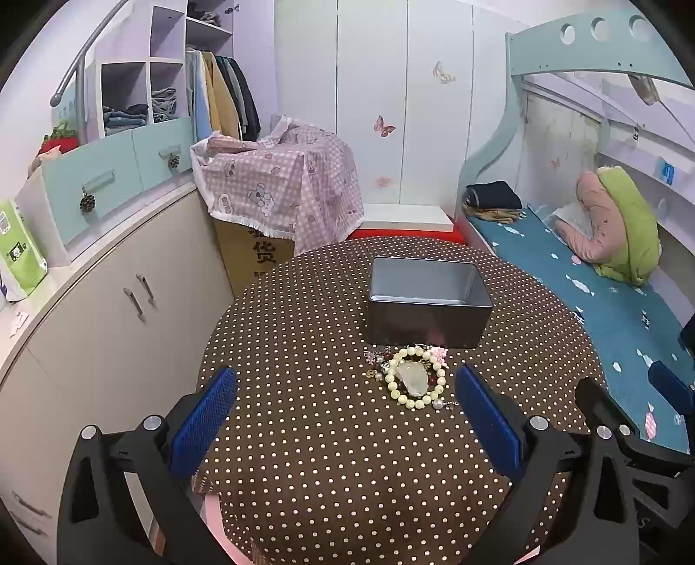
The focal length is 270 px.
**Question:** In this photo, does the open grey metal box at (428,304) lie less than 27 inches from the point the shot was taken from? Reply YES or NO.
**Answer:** YES

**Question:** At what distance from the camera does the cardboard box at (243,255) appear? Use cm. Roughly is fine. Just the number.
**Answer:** 112

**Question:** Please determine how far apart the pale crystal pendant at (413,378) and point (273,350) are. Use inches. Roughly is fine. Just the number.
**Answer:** 7

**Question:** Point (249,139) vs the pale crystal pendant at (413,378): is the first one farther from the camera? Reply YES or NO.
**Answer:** YES

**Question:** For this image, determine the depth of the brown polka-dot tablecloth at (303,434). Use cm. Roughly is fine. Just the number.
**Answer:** 24

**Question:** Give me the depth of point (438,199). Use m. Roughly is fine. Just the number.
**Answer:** 1.65

